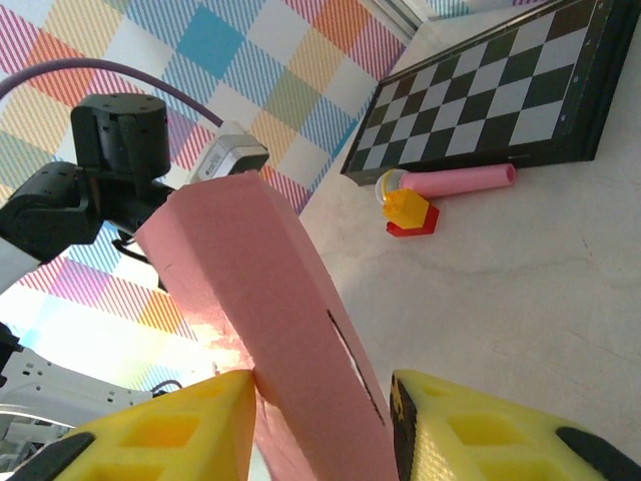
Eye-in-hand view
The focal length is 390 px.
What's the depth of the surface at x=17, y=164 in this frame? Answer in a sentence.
The surface at x=17, y=164 sits about 66.7 cm away.

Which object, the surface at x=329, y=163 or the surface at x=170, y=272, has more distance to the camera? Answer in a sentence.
The surface at x=329, y=163 is the farther one.

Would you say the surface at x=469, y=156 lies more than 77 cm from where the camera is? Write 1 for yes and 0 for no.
0

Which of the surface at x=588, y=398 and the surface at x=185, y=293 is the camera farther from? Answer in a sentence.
It's the surface at x=588, y=398.

